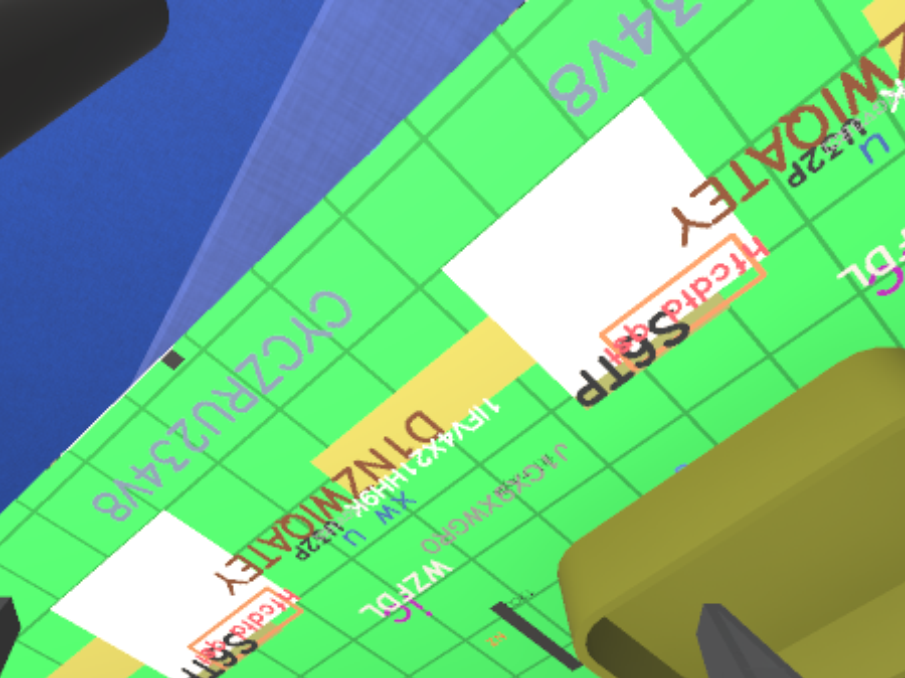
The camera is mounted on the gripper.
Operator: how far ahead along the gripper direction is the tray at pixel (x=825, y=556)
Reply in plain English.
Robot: The forward distance from the fingertips along the gripper's pointing direction to the tray at pixel (x=825, y=556) is 13.1 centimeters.
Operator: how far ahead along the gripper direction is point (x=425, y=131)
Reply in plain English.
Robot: The forward distance from the fingertips along the gripper's pointing direction to point (x=425, y=131) is 12.4 centimeters.
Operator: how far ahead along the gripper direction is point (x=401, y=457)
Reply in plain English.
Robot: The forward distance from the fingertips along the gripper's pointing direction to point (x=401, y=457) is 12.8 centimeters.
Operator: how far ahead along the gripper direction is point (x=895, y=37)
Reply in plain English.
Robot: The forward distance from the fingertips along the gripper's pointing direction to point (x=895, y=37) is 12.6 centimeters.
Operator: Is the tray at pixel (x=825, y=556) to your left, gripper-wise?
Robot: no
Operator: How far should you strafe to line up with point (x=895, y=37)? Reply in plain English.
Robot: In the left-right direction, point (x=895, y=37) is displaced from the claw by 12.7 centimeters right.
